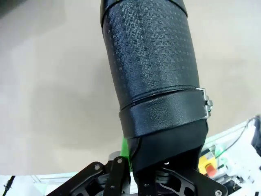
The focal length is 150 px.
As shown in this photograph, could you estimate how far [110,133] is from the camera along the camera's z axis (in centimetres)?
27.7

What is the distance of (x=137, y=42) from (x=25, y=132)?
1.006 ft

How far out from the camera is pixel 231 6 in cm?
19.2

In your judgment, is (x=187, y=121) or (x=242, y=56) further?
(x=242, y=56)

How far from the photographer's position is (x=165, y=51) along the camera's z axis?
8.6 centimetres

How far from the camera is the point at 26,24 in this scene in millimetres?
176

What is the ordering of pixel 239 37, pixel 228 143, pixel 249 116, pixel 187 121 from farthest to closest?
pixel 228 143 > pixel 249 116 > pixel 239 37 > pixel 187 121

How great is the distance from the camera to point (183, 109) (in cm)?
8.5

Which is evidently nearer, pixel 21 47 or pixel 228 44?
pixel 21 47

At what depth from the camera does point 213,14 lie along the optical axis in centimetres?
20.0

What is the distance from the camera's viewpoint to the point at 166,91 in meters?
0.086

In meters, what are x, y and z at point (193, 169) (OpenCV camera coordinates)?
(0.043, 0.047, 0.087)

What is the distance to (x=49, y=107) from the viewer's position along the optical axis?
24.2cm

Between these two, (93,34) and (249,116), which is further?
(249,116)

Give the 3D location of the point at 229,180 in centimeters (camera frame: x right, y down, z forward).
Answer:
(56.9, 46.0, 63.0)

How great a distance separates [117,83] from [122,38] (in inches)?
1.19

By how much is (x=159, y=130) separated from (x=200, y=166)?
525 mm

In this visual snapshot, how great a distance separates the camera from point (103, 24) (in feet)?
0.325

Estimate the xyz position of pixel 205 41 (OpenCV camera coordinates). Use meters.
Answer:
(0.130, -0.103, 0.220)

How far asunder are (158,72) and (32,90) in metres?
0.238

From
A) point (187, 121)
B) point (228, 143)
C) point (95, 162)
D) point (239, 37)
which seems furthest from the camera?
point (228, 143)

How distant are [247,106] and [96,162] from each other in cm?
37.7

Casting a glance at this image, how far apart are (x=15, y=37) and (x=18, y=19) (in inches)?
1.25
